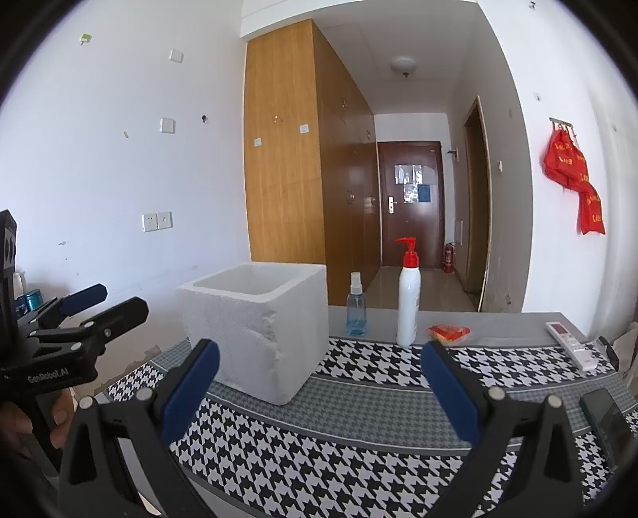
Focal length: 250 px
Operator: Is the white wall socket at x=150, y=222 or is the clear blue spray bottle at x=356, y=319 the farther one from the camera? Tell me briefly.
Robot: The more distant is the white wall socket.
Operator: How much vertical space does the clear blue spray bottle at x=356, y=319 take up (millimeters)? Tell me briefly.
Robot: It's 123 mm tall.
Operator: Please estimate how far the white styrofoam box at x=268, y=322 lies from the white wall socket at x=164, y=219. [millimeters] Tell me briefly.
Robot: Just about 1112 mm.
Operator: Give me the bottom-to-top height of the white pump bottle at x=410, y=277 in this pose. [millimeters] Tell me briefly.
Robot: I'd say 154 mm.
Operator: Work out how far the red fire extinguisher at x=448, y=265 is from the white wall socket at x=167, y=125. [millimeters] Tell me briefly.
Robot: Roughly 3657 mm in a straight line.
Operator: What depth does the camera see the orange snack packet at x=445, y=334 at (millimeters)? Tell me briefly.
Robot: 404 mm, roughly.
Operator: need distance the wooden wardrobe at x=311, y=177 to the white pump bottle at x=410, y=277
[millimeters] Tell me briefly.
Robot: They're about 1204 mm apart.
